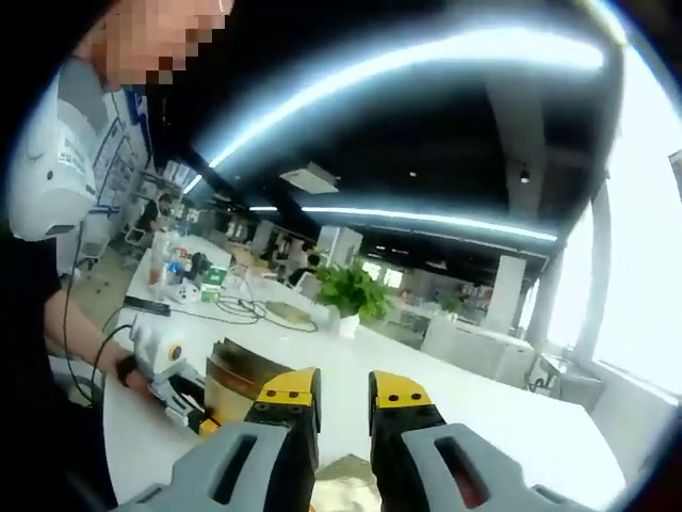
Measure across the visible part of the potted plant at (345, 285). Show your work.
Physical span ≈ 24.9 cm
Edge pixels: (333, 267), (367, 318)
Span in pixels = sqrt((367 - 333)^2 + (318 - 267)^2) = 61 px
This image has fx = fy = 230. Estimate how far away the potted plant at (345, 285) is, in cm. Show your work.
Distance from the camera = focal length * physical span / span in pixels = 230 * 24.9 / 61 = 93.9 cm
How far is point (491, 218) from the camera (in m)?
3.531
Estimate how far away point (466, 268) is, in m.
5.198
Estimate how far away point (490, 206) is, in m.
3.209
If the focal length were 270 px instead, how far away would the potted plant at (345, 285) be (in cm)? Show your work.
Distance from the camera = focal length * physical span / span in pixels = 270 * 24.9 / 61 = 110.2 cm
